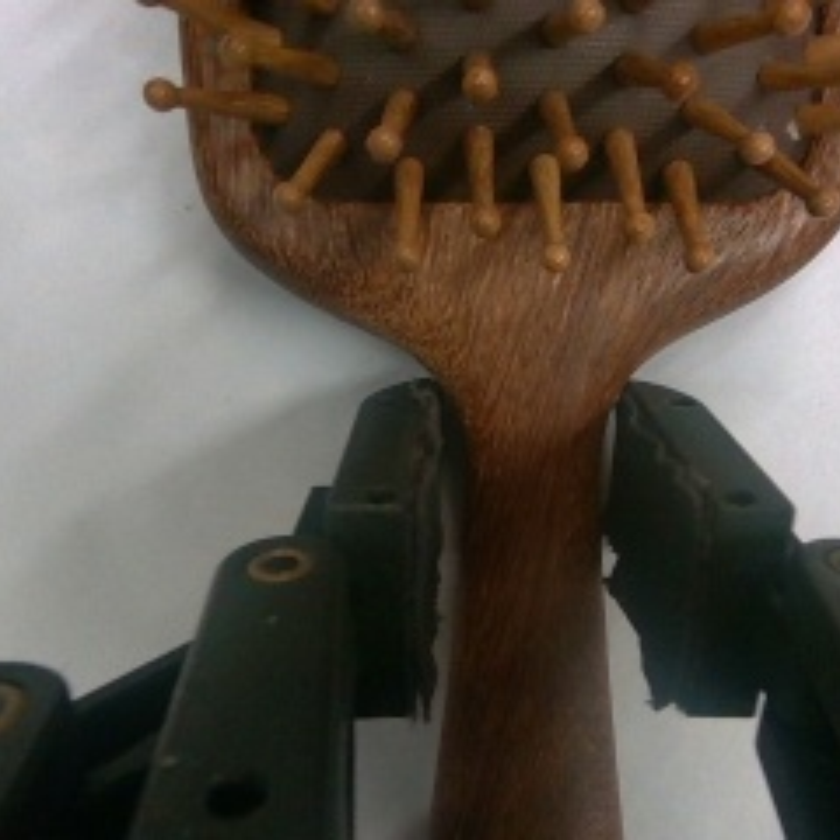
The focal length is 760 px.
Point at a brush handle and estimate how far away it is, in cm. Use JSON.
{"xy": [523, 785], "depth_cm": 8.6}
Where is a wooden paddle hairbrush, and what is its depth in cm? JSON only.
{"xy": [530, 180], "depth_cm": 7.9}
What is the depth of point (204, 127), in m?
0.079
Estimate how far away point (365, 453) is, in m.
0.078
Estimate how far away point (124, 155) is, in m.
0.103
